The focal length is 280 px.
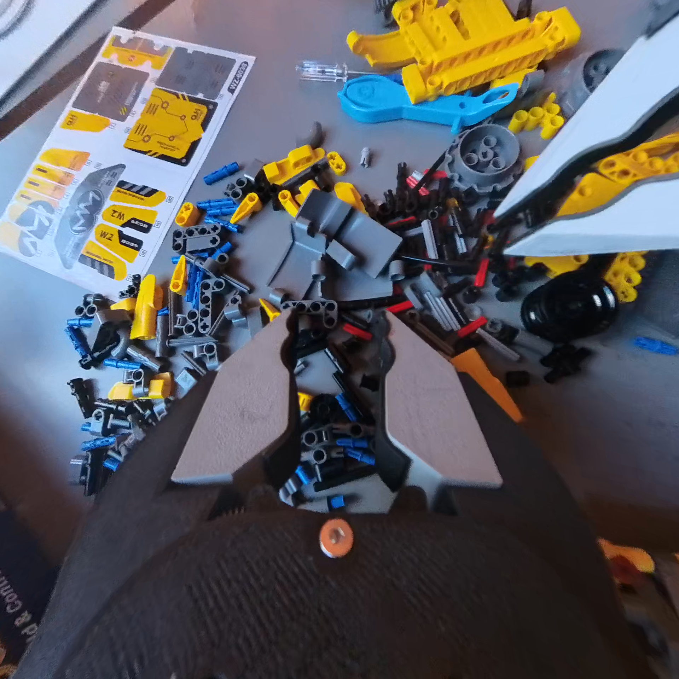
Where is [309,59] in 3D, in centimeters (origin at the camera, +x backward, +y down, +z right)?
(-19.1, -18.8, -2.0)

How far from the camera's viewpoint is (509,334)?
0.459 ft

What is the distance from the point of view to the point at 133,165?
0.641 ft

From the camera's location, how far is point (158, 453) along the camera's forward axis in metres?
0.07

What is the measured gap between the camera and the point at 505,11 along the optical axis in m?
0.17

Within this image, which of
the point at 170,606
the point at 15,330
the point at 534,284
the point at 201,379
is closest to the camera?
the point at 170,606

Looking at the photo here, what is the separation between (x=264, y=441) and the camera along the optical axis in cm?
7.0

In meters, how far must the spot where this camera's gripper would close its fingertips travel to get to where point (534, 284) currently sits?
0.10

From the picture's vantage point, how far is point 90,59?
21.8cm

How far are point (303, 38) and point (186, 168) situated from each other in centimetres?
12.1

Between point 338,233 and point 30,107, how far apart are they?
10.55 inches

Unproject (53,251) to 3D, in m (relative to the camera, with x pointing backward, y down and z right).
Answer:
(-0.191, -0.059, -0.192)

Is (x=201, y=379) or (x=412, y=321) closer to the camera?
(x=201, y=379)

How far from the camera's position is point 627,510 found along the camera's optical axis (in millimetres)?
126

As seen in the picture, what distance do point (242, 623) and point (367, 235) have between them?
5.93 inches

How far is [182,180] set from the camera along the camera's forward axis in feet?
0.62

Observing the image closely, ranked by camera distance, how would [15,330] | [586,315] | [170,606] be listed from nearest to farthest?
[170,606]
[586,315]
[15,330]

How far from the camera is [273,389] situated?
8.6cm

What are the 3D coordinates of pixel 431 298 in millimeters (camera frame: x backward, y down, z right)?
(-148, -21, 48)

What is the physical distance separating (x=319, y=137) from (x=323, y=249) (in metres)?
0.08

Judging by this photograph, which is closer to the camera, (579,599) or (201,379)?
(579,599)

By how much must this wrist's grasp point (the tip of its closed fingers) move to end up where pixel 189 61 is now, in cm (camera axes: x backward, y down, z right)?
(-5.2, -18.5, -10.7)

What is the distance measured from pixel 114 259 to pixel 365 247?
16.3 cm

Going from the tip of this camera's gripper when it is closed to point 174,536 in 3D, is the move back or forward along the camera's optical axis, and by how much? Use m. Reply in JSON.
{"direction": "back", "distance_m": 0.099}

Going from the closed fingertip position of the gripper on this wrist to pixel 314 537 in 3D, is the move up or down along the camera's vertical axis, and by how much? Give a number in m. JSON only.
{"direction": "down", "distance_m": 0.050}

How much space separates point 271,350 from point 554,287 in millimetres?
129
